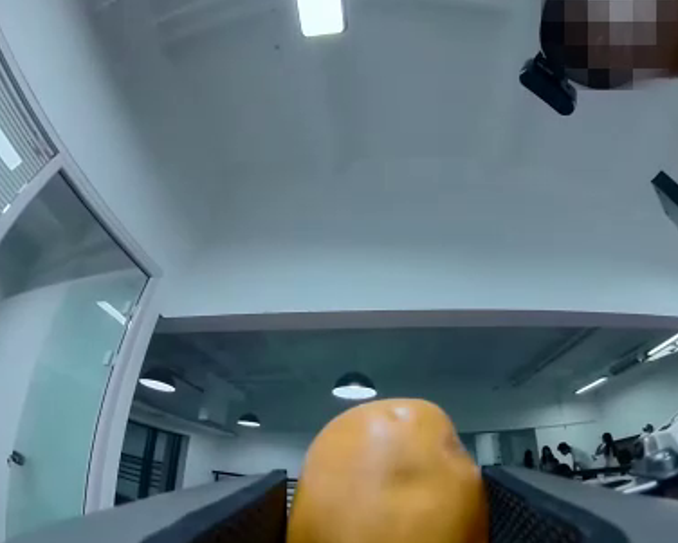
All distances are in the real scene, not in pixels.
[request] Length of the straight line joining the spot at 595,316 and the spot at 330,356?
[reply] roughly 456.1 cm
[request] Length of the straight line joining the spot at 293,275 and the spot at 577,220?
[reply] roughly 234.3 cm
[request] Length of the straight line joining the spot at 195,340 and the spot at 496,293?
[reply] roughly 508.8 cm
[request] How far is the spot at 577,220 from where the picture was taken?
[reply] roughly 182.7 cm
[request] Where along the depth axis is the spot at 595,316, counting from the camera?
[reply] roughly 134.0 cm
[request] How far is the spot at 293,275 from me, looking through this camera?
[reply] roughly 182.4 cm
